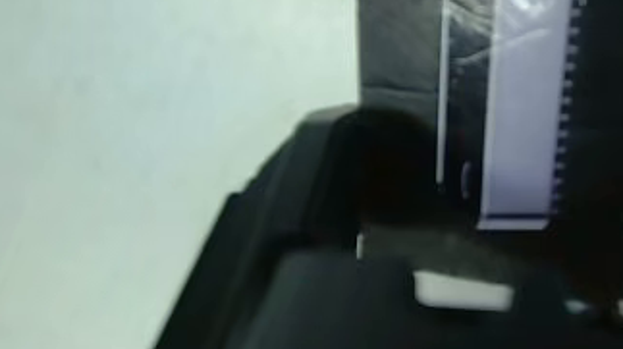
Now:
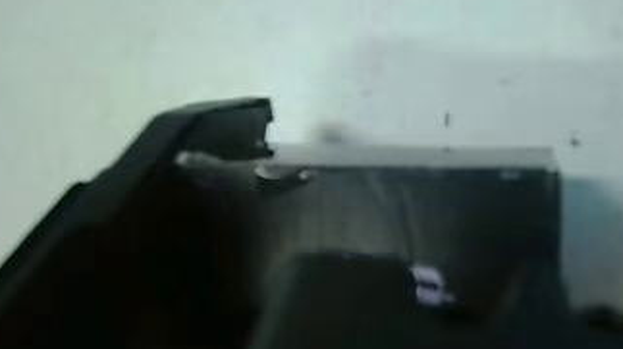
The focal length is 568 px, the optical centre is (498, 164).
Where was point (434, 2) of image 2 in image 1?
out of view
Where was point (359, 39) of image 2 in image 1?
out of view
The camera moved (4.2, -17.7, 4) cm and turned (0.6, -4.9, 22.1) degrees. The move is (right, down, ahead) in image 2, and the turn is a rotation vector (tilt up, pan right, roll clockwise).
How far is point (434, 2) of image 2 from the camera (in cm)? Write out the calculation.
In image 1: out of view, so can't triangulate
Depth by eye ~ 13.7 cm
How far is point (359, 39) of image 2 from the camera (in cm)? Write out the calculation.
In image 1: out of view, so can't triangulate
Depth by eye ~ 13.9 cm
